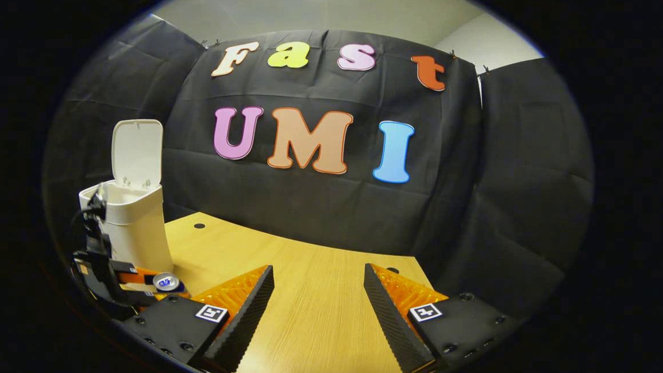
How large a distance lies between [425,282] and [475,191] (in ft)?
1.77

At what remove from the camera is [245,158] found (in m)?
0.83

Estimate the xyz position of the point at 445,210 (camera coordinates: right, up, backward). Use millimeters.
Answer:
(534, -115, -761)

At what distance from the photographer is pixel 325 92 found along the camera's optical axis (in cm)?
78.5

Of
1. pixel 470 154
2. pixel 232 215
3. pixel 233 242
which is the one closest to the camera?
pixel 233 242

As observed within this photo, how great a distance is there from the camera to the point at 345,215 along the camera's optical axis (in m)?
0.81

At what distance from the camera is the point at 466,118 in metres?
0.69

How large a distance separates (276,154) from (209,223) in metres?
0.48

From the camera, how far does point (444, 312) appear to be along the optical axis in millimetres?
62

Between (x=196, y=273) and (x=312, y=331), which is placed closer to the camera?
(x=312, y=331)

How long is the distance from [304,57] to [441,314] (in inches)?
44.61

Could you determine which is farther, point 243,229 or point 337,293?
point 243,229

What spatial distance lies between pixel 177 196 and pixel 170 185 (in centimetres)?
9.7

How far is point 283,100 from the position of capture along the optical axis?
799mm

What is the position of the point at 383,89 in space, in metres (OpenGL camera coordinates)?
(0.247, 0.507, -0.749)

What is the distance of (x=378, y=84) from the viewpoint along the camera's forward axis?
2.471 feet

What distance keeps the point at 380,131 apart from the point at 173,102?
4.489ft

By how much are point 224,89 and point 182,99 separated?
388mm

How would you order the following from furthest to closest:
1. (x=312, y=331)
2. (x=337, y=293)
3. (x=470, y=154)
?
(x=470, y=154) > (x=337, y=293) > (x=312, y=331)

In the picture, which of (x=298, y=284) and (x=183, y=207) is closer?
(x=298, y=284)

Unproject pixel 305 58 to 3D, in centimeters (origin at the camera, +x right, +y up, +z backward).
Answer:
(-11.4, 77.6, -78.1)

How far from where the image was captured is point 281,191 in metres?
0.82

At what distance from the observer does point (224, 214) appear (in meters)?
0.86
